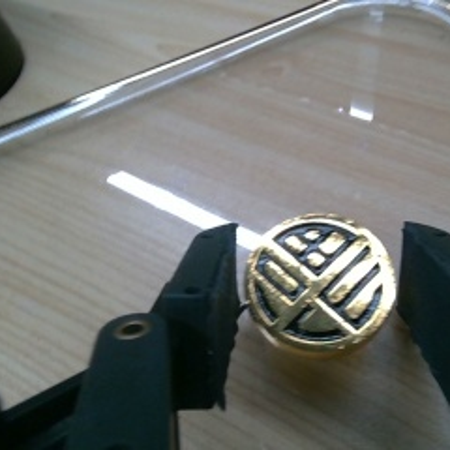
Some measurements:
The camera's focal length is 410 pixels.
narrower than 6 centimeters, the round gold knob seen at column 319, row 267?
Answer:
Yes.
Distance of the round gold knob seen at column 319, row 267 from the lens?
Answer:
About 0.081 meters from the camera.
